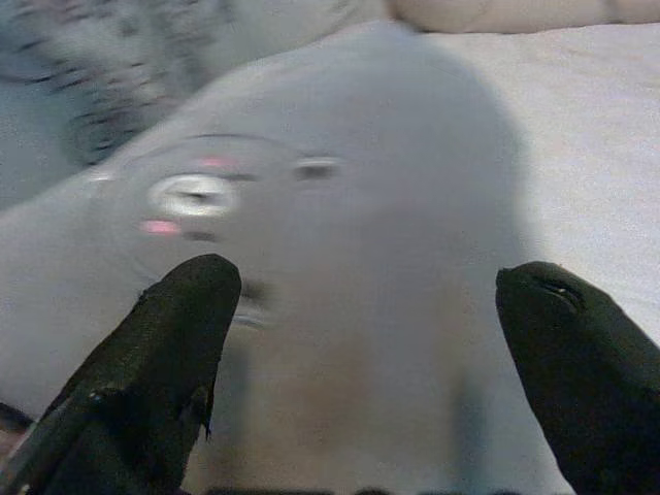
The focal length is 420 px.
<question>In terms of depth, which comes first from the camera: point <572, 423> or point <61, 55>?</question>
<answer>Point <572, 423>, by the look of it.</answer>
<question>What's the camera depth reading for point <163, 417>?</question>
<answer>It's roughly 2.7 inches from the lens.</answer>
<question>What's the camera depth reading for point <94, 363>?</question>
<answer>2.5 inches from the camera.</answer>
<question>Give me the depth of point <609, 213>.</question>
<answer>Close to 15.3 inches.</answer>
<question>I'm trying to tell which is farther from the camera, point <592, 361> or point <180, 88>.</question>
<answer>Point <180, 88> is farther.</answer>
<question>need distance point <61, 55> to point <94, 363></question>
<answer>Approximately 9.5 inches.</answer>
